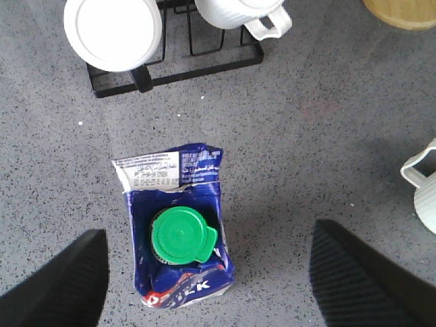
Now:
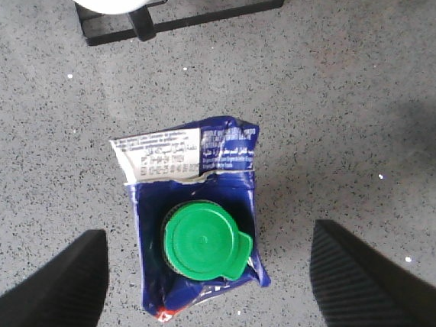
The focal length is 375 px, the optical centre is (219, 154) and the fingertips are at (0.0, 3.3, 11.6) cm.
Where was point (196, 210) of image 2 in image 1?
[175, 211]
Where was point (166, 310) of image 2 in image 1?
[154, 293]
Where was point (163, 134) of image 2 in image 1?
[151, 155]
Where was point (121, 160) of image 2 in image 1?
[120, 175]
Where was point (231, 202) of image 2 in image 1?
[203, 207]
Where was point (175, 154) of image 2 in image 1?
[160, 171]
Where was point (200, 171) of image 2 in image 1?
[179, 184]
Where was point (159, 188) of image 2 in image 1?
[148, 195]
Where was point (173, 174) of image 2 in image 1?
[159, 186]
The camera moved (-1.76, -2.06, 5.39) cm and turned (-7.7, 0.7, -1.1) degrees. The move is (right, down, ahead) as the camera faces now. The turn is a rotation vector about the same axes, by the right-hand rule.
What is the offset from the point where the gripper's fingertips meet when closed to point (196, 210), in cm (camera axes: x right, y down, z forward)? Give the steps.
Same point in image 1: (175, 211)
Lens distortion: small
With the camera's turn undone = (175, 211) rotated by (7.7, -0.7, 1.1) degrees = (170, 159)
Shift in y = 159 - 210 = -51 px
Pixels from centre = 159 - 154 = 5 px
Depth = (focal length · move down - pixels from centre · move ahead) / shift = (375 · (-2.06) - 5 · 5.39) / (-51) = (-772.5 - 26.95) / (-51) = -799.45 / (-51) = 15.7 cm
Right of the camera = (x - centre x) · depth / focal length = (196 - 219) · 15.7 / 375 = -1.0 cm
Down from the camera = (y - centre y) · depth / focal length = (210 - 154) · 15.7 / 375 = 2.3 cm
Offset = (right, down, depth) - fingertips = (-1.0, 2.3, 15.7) - (0.0, 3.3, 11.6) = (-1.0, -1.0, 4.1) cm
Would closing now pinch that exact spot? no
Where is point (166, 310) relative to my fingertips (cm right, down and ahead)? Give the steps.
Same point in image 1: (154, 293)
Lens distortion: small
With the camera's turn undone = (154, 293) rotated by (7.7, -0.7, 1.1) degrees = (150, 237)
Shift in y = 237 - 310 = -73 px
Pixels from centre = 237 - 154 = 83 px
Depth = (focal length · move down - pixels from centre · move ahead) / shift = (375 · (-2.06) - 83 · 5.39) / (-73) = (-772.5 - 447.37) / (-73) = -1219.87 / (-73) = 16.7 cm
Right of the camera = (x - centre x) · depth / focal length = (166 - 219) · 16.7 / 375 = -2.4 cm
Down from the camera = (y - centre y) · depth / focal length = (310 - 154) · 16.7 / 375 = 6.9 cm
Offset = (right, down, depth) - fingertips = (-2.4, 6.9, 16.7) - (0.0, 3.3, 11.6) = (-2.4, 3.6, 5.1) cm
Would closing now pinch that exact spot? no
